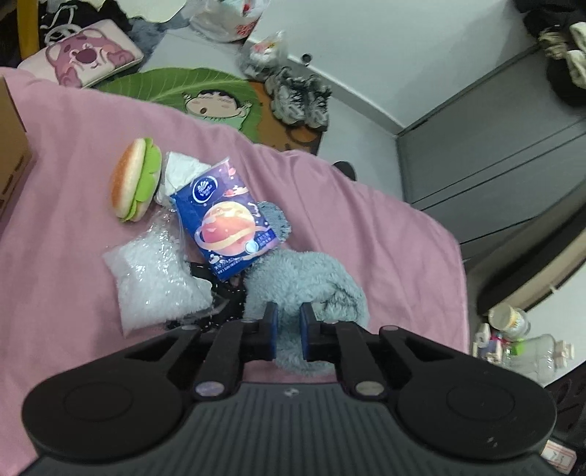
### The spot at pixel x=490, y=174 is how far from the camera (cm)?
I'd estimate 77.4 cm.

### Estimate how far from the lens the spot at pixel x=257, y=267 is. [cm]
Roughly 17.2 cm from the viewpoint.

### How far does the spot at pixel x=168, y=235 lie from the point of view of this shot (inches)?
Estimated at 6.5 in.

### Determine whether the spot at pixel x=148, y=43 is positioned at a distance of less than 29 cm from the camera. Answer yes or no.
No

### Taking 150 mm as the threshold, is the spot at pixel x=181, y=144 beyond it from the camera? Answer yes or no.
Yes

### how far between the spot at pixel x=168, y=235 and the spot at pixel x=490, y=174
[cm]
Straight line: 104.8 cm.

